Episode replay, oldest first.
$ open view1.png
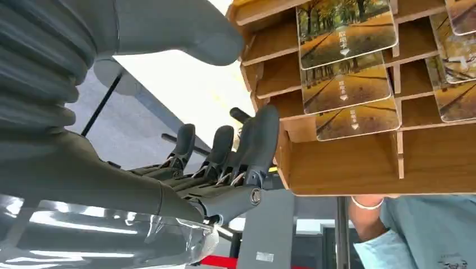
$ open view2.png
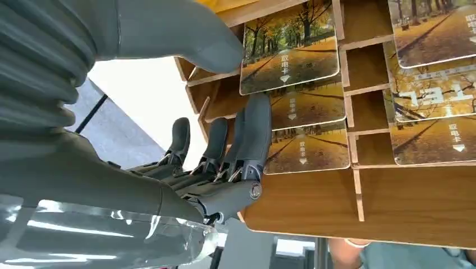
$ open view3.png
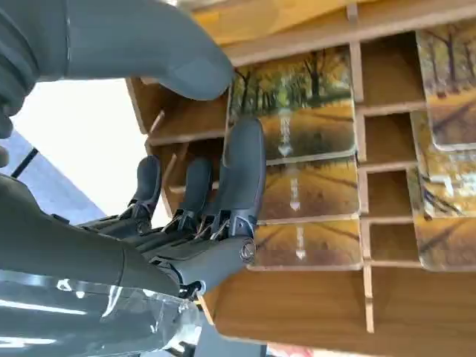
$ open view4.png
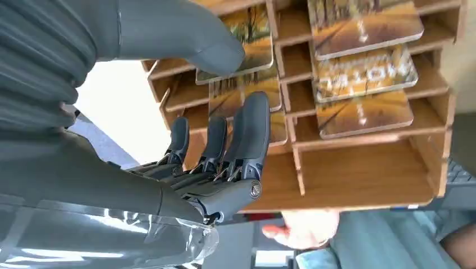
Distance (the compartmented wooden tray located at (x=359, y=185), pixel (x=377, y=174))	0.7 inches
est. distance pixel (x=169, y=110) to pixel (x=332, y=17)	5.4 inches
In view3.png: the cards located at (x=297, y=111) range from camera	5.4 inches
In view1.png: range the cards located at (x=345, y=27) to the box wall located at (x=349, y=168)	5.3 inches
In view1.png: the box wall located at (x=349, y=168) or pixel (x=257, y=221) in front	The box wall located at (x=349, y=168)
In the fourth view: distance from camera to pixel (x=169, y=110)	7.9 inches
